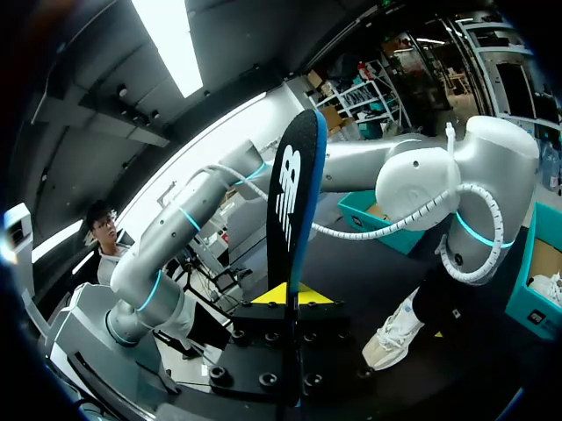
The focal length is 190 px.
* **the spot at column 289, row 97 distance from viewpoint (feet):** 14.5
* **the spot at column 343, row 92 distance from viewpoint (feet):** 10.4
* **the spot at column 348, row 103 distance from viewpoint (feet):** 11.1
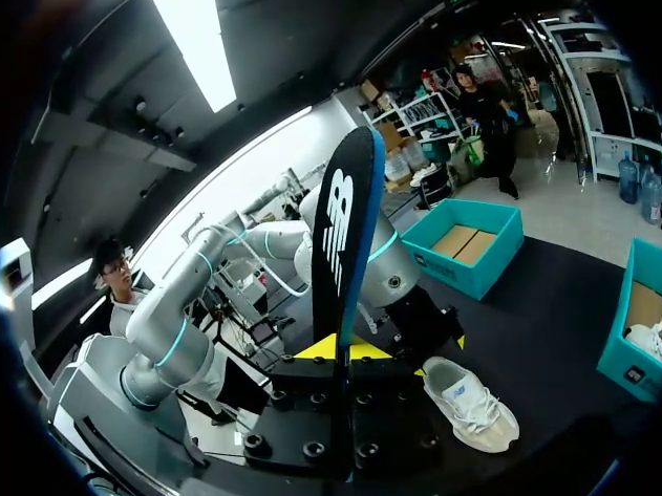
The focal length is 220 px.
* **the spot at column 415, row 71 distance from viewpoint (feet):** 7.4
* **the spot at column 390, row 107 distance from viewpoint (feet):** 12.1
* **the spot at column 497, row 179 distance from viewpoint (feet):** 7.4
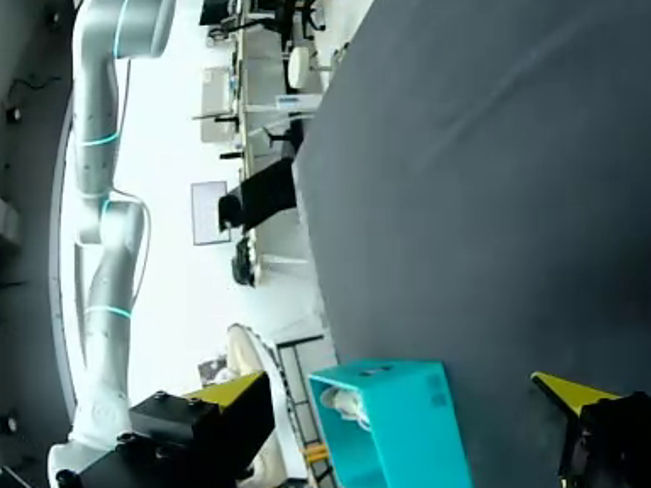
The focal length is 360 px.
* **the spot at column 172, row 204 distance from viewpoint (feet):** 10.9
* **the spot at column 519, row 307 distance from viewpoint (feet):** 1.1
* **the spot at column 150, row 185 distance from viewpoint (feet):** 10.8
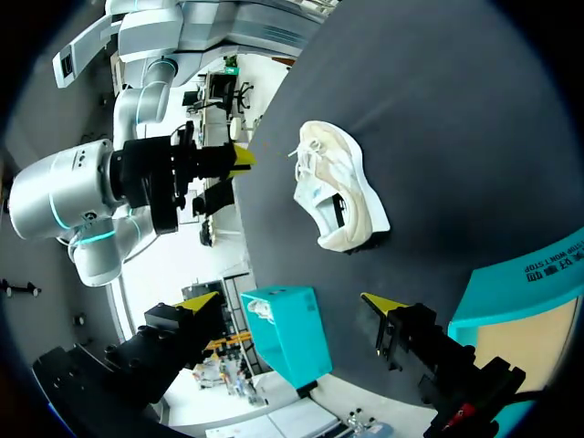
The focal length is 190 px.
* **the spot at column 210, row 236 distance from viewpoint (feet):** 9.0
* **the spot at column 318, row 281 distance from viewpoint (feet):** 1.7
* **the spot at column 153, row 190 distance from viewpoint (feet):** 0.5
